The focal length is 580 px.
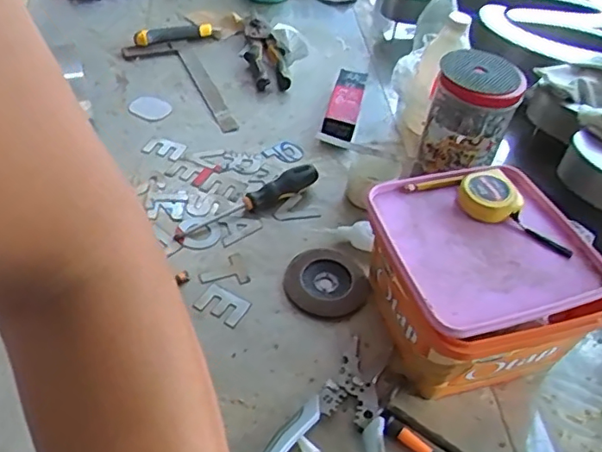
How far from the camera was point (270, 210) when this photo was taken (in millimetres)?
738

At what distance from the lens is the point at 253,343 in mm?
615

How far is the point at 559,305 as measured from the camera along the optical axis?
520 mm

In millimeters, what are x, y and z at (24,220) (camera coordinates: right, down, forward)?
(-96, -2, 202)

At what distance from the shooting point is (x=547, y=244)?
1.900 feet

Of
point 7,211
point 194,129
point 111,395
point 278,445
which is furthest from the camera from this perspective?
point 194,129

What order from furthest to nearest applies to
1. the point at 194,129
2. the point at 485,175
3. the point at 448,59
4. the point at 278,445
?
the point at 194,129 → the point at 448,59 → the point at 485,175 → the point at 278,445

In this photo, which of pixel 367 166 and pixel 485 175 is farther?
pixel 367 166

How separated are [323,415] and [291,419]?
0.118 ft

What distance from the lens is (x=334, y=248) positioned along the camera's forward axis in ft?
2.306

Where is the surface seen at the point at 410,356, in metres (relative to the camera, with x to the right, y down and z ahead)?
(0.114, 0.136, 0.603)

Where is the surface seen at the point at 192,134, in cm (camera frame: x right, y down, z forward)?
(-15.9, -13.5, 85.3)

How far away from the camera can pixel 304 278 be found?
2.213 ft

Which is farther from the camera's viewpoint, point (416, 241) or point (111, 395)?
point (416, 241)

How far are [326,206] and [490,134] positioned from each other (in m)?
0.231

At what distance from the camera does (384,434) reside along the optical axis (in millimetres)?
552

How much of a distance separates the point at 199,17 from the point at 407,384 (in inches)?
29.40

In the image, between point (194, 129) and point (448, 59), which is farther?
point (194, 129)

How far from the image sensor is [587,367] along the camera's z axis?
0.648 meters

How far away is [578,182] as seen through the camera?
0.819m

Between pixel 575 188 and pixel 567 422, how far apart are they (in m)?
0.361

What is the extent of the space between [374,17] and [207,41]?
0.359 m

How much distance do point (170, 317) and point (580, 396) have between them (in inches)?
20.86
